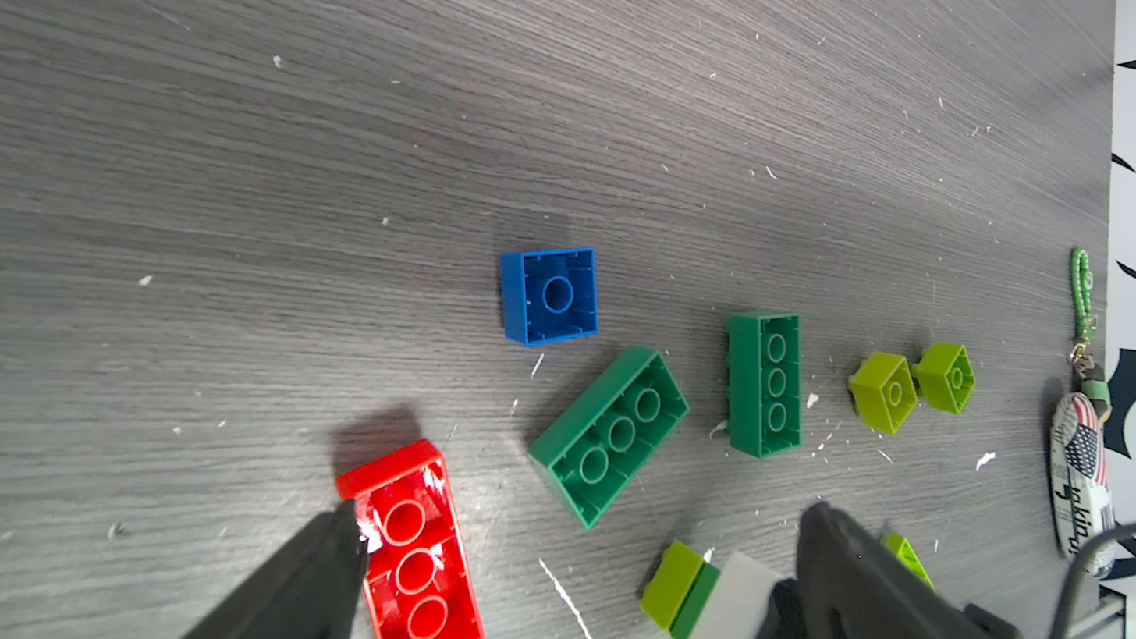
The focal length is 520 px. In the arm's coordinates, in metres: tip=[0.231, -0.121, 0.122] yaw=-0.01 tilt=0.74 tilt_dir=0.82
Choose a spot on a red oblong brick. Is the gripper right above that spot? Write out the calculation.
Red oblong brick: pixel (416, 566)
Where the gripper would land: (411, 414)
Gap right in the image ≈ -0.003 m
Gap up in the image ≈ -0.042 m
Image right, in the arm's axes = (cos(yaw), sin(yaw)) = (cos(-0.01), sin(-0.01)) = (1.000, -0.010)
Image up, in the arm's axes = (-sin(yaw), cos(yaw)) = (0.010, 1.000)
Move = gap right × image right + gap up × image up = -0.003 × (1.000, -0.010) + (-0.042) × (0.010, 1.000) = (-0.003, -0.042) m
New position = tip + move = (0.231, -0.121) + (-0.003, -0.042) = (0.228, -0.163) m
Length of the move = √((-0.003)² + (-0.042)²) = 0.042 m
Lined up (within 0.02 m)? 0.042 ≥ 0.02, so no
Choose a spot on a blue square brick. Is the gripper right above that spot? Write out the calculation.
Blue square brick: pixel (549, 294)
Where the gripper would land: (411, 414)
Gap right in the image ≈ 0.048 m
Gap up in the image ≈ 0.039 m
Image right, in the arm's axes = (cos(yaw), sin(yaw)) = (cos(-0.01), sin(-0.01)) = (1.000, -0.010)
Image up, in the arm's axes = (-sin(yaw), cos(yaw)) = (0.010, 1.000)
Move = gap right × image right + gap up × image up = 0.048 × (1.000, -0.010) + 0.039 × (0.010, 1.000) = (0.048, 0.039) m
New position = tip + move = (0.231, -0.121) + (0.048, 0.039) = (0.279, -0.082) m
Length of the move = √(0.048² + 0.039²) = 0.062 m
Lined up (within 0.02 m)? 0.062 ≥ 0.02, so no
